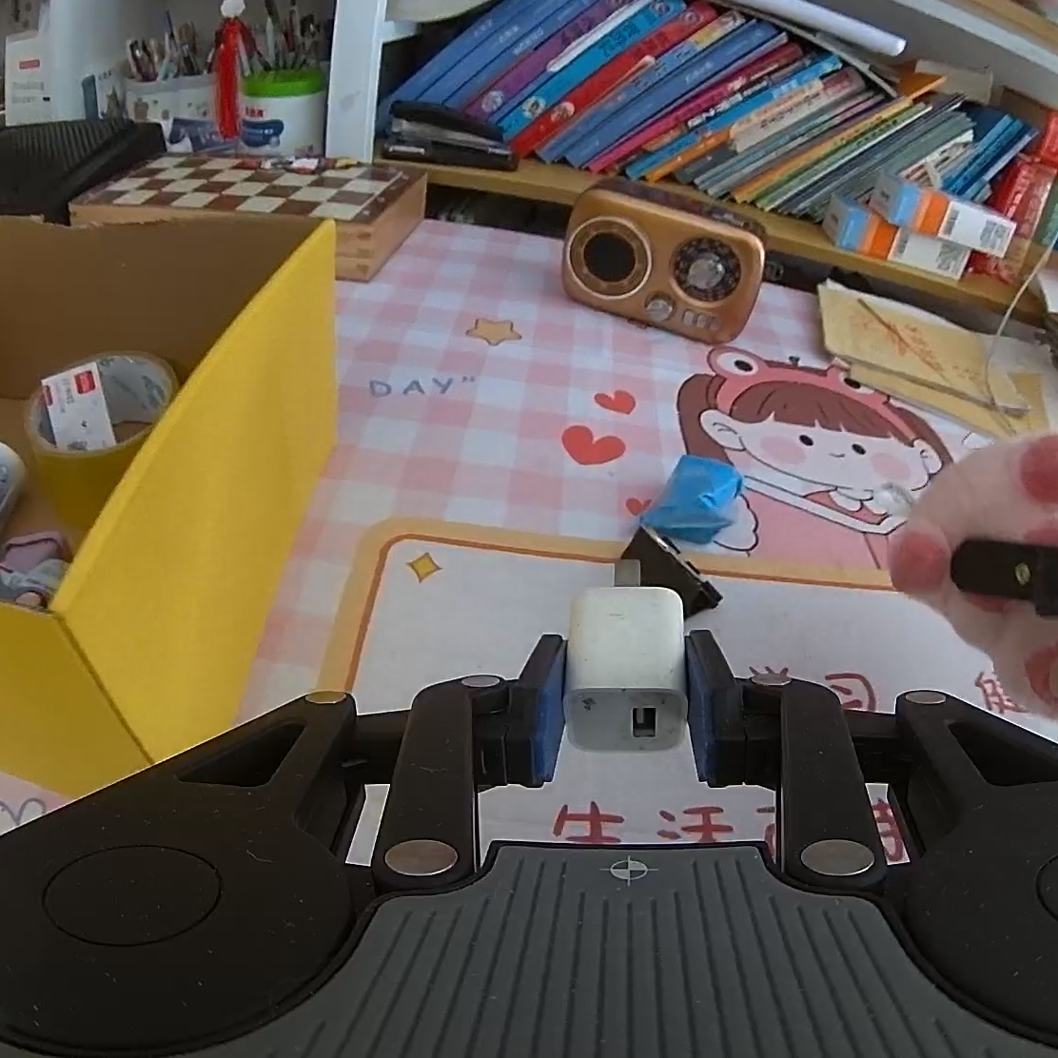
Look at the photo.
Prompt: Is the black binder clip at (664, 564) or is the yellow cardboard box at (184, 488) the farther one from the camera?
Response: Farther: the black binder clip

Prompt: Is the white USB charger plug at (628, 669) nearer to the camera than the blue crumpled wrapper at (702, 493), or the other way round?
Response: Should be the white USB charger plug.

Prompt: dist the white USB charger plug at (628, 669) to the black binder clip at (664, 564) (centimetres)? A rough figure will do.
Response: My estimate is 17 centimetres.

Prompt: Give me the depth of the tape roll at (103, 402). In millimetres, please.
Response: Roughly 261 millimetres.

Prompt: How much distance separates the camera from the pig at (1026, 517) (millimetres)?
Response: It's roughly 205 millimetres from the lens.

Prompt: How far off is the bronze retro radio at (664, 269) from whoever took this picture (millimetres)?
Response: Approximately 460 millimetres.

